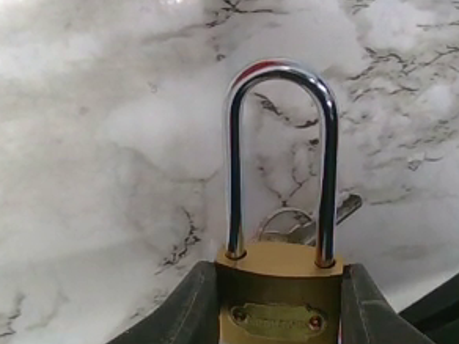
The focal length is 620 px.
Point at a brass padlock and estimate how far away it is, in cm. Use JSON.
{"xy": [279, 288], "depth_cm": 12.7}
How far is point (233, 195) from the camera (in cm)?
13.5
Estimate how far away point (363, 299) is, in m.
0.120
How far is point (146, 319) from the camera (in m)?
0.103
